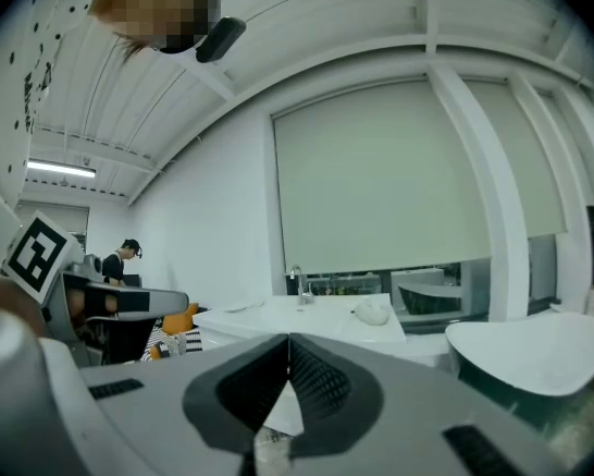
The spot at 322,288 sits 176.9 cm from the camera.
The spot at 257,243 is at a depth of 122.8 cm.
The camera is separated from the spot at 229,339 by 68.2 cm.
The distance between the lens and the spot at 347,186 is 116.6 cm.
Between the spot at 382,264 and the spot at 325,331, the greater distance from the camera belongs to the spot at 382,264.
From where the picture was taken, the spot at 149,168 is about 195.1 cm away.
